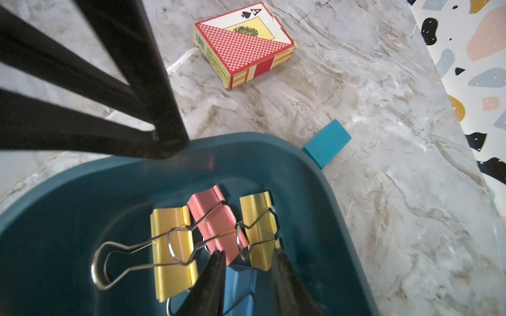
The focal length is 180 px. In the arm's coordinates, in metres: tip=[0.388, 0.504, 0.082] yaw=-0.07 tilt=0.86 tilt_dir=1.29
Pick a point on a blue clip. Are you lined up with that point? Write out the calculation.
Blue clip: at (239, 284)
Spot straight below the gripper: (238, 250)
Offset right in the image: about 0.002 m
Offset up in the image: about -0.019 m
Image right, in the arm's axes = (cos(yaw), sin(yaw)) = (cos(-0.07), sin(-0.07)) = (0.998, -0.070)
Image up, in the arm's axes = (-sin(yaw), cos(yaw)) = (0.070, 0.998)
Move = offset right * image right + offset up * image up = 0.002 * (0.998, -0.070) + (-0.019) * (0.070, 0.998) = (0.001, -0.019) m
Goal = tip + move = (0.388, 0.504) + (0.001, -0.019) = (0.389, 0.485) m
Distance to move = sqrt(0.001^2 + (-0.019)^2) = 0.019 m
Lined up (within 0.02 m)? 0.019 < 0.02, so yes
